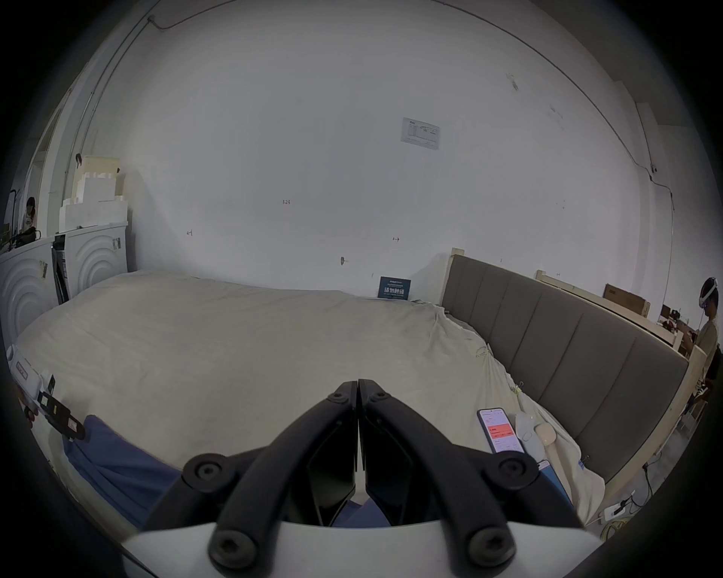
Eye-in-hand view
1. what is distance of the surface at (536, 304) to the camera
~48.8 centimeters
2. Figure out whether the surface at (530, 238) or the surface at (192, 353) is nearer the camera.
the surface at (192, 353)
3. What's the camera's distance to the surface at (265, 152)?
~93.5 centimeters
